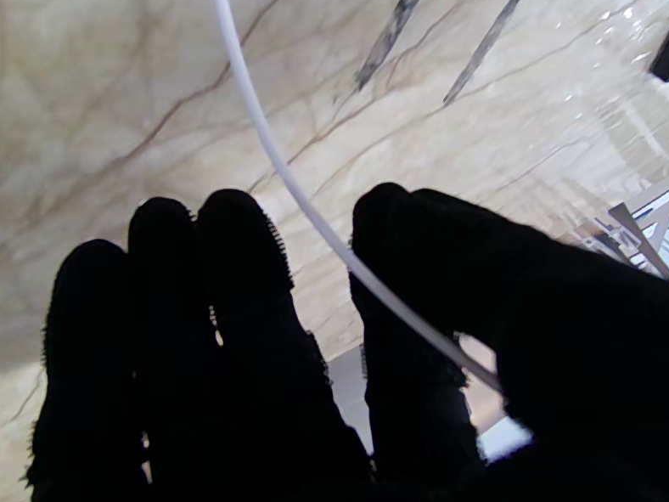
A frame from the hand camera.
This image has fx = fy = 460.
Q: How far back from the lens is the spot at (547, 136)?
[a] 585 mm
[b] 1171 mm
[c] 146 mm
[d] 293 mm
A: d
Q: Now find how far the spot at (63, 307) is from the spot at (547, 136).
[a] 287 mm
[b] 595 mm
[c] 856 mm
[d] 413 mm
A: a
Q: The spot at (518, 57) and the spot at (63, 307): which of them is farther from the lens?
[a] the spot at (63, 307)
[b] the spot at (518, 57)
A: b
